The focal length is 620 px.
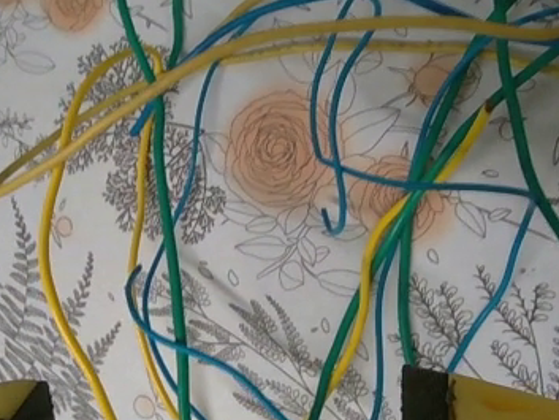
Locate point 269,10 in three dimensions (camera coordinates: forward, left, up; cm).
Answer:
(20.5, 0.3, 6.7)

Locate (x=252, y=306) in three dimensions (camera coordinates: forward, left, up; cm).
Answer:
(21.0, 0.9, -3.2)

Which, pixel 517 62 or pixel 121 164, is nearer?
pixel 517 62

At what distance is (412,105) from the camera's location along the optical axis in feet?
0.642

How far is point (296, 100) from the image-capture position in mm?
207

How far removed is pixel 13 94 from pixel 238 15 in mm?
101

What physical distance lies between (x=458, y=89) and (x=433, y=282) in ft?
0.192

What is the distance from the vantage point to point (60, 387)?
23.3 cm

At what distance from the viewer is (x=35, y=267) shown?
0.237 metres

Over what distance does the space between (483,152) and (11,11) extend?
19.1 centimetres

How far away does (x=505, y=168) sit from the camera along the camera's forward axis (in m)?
0.188

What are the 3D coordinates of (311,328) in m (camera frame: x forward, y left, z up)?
(0.204, -0.010, -0.038)

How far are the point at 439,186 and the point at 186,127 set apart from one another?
3.49 inches

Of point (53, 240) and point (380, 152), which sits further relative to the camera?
point (53, 240)

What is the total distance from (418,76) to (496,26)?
3.4 centimetres

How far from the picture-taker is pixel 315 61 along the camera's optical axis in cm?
20.4

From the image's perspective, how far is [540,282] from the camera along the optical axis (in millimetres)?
185

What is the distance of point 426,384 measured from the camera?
0.298 ft

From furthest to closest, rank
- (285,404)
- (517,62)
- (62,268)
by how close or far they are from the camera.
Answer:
(62,268) → (285,404) → (517,62)

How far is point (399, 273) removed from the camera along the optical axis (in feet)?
0.638

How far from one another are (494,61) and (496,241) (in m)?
0.054

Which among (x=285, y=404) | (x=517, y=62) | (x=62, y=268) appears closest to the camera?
(x=517, y=62)

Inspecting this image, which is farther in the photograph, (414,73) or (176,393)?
(176,393)
